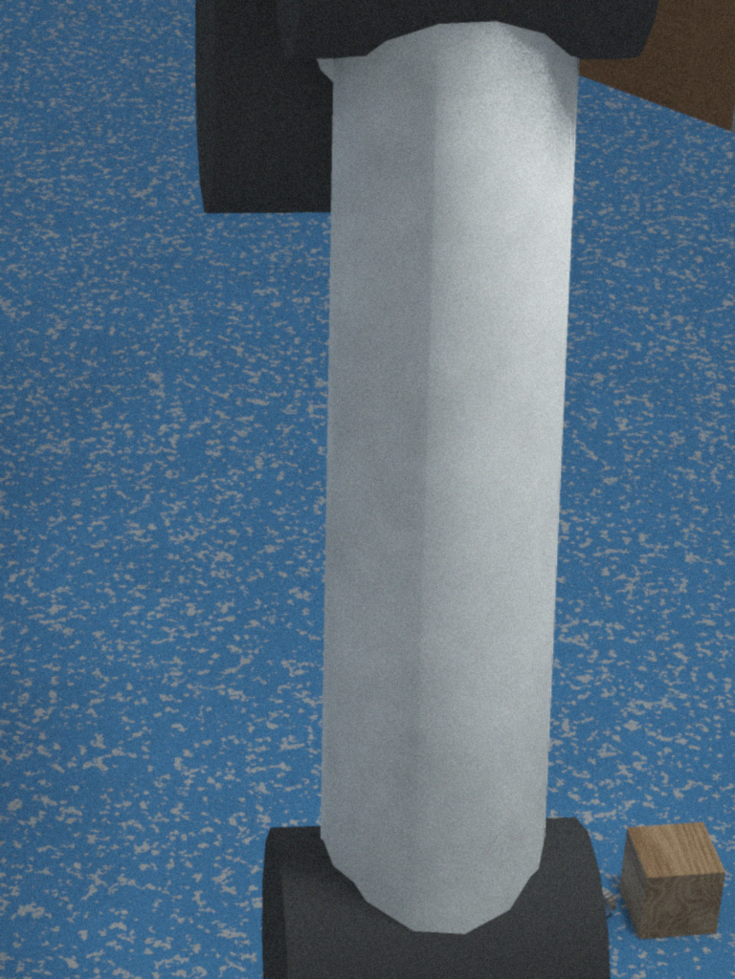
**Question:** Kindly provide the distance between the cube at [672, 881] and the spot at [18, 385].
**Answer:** 57 centimeters

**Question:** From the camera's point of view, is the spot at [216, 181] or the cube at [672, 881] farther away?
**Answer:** The cube at [672, 881]

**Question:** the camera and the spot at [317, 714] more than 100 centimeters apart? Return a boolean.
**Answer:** True

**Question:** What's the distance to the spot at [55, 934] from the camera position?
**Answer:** 121 centimeters

